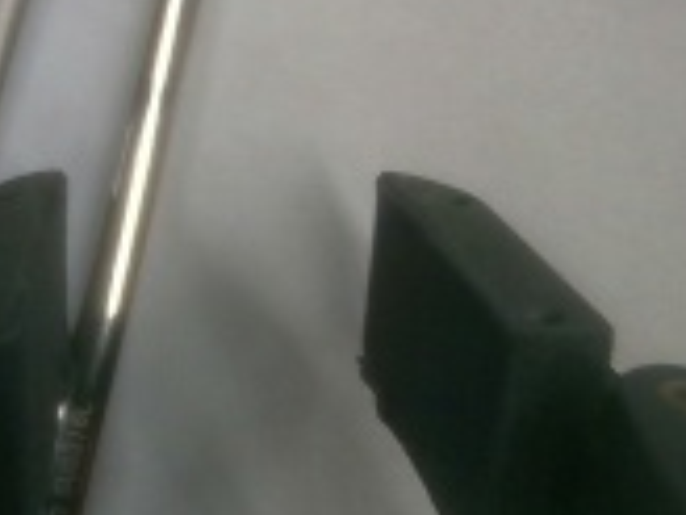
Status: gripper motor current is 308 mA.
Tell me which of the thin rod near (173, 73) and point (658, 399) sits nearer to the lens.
Point (658, 399) is closer to the camera.
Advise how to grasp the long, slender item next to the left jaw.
Center it between the jaws, then close gently.
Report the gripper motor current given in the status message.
The gripper motor current is 308 mA.
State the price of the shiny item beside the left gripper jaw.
Can't tell from the photo.
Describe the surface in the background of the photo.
It is a plain, pale grey or whitish surface.
